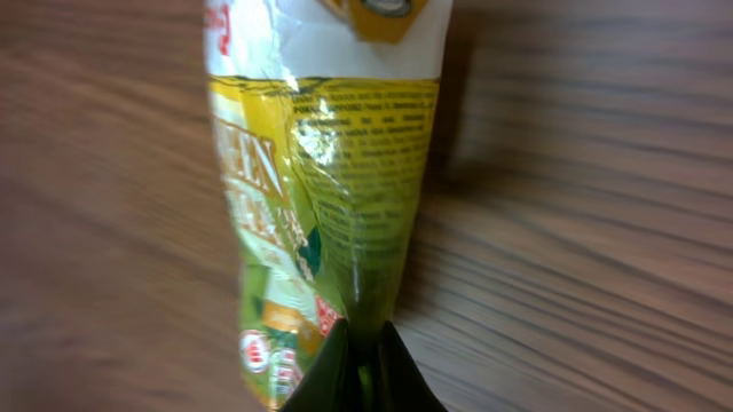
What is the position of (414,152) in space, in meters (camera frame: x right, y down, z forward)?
(0.012, -0.012, 0.088)

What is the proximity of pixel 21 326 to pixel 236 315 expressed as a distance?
0.578ft

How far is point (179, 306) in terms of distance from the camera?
18.1cm

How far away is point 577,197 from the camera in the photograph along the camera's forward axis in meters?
0.11

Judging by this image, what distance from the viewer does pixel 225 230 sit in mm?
157

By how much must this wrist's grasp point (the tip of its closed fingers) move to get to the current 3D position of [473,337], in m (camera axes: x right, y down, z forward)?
(0.040, 0.014, 0.040)

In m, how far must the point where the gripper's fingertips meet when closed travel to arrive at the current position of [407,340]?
0.06

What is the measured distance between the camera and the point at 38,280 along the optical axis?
214mm

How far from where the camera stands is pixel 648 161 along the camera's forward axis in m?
0.10

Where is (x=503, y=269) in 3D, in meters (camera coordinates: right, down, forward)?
(0.047, 0.022, 0.124)

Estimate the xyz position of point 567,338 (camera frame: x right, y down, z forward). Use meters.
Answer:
(0.069, 0.045, 0.124)

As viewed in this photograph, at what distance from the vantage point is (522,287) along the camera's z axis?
0.12 m

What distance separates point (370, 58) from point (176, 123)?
10.2 centimetres

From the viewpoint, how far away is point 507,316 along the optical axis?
0.420 feet

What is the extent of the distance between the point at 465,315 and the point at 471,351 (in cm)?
1.6

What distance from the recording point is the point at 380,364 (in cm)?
7.1

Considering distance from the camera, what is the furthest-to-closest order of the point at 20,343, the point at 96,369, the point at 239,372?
the point at 20,343 > the point at 96,369 > the point at 239,372

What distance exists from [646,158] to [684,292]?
43 mm

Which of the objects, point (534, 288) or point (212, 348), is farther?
point (212, 348)

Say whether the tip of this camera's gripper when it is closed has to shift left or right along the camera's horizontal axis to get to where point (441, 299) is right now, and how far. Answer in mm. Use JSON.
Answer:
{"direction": "right", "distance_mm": 29}

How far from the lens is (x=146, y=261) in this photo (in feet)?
0.59

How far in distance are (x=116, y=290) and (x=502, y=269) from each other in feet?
0.63

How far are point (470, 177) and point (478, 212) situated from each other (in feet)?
0.04

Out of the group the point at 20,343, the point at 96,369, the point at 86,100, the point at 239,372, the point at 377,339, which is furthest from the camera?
the point at 20,343

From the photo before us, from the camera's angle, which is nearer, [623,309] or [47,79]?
[623,309]

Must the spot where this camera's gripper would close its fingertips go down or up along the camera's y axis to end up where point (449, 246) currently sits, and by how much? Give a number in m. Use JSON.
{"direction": "up", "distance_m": 0.020}

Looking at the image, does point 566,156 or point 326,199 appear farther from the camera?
point 566,156
